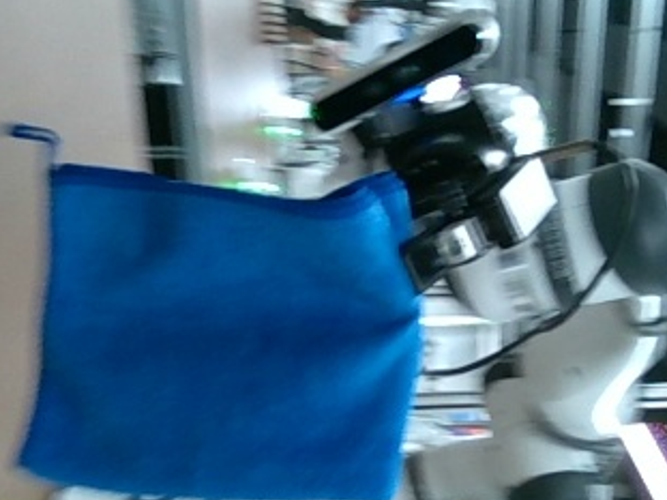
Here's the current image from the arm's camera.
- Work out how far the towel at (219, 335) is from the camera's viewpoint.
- Its depth is about 14.6 in.
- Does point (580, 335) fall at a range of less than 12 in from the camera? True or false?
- False
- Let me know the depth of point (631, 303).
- Roughly 26.6 in.
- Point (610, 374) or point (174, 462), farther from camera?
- Point (610, 374) is deeper.
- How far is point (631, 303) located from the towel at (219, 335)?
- approx 16.7 in
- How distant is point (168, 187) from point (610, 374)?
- The distance is about 18.9 in.
